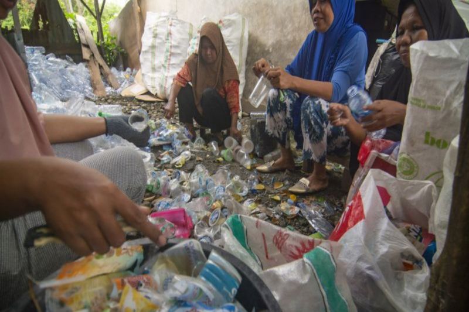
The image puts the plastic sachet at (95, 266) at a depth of 711 millimeters.
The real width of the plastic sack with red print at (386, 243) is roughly 356 millimeters.
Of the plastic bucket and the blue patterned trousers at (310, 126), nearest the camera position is the plastic bucket.
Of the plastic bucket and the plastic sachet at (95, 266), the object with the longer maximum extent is the plastic bucket.
